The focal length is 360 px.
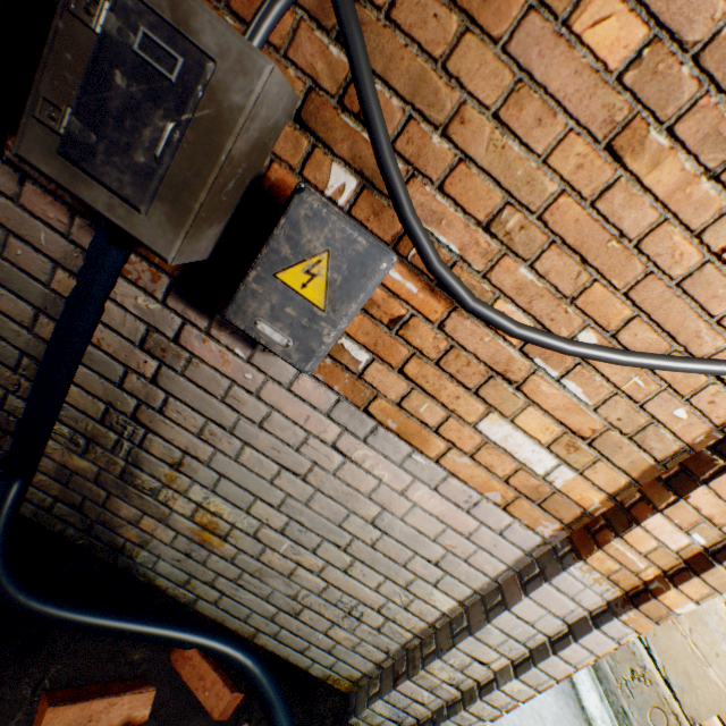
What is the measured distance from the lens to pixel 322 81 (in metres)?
0.85

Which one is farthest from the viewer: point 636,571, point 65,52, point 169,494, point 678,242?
point 169,494

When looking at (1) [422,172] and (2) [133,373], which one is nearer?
(1) [422,172]

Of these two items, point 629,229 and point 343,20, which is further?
point 629,229

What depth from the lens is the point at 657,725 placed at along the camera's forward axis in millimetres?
2393

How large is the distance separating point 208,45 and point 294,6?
0.26 meters

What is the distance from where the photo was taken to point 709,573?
1.11m

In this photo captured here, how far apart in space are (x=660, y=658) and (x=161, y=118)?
4.06m

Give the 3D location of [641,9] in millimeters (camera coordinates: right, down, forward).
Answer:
(533, -676, 695)

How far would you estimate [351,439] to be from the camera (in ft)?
4.11

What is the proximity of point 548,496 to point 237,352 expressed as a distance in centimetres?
116

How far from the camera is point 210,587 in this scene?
1.58m

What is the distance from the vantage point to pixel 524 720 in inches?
90.5

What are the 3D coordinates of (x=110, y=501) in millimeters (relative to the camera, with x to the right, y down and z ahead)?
(-1009, 556, 1451)

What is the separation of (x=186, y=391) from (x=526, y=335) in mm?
1086

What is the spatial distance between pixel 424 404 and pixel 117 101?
1048mm

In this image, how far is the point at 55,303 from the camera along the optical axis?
116 centimetres

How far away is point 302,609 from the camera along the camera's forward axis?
159 centimetres

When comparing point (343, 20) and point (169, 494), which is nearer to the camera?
point (343, 20)

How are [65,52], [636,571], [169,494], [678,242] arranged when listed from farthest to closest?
[169,494] → [636,571] → [678,242] → [65,52]

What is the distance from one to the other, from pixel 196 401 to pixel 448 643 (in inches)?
54.2

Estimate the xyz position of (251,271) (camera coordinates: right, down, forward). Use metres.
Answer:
(-0.27, -0.22, 0.89)

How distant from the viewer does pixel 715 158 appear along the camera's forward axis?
0.79 m
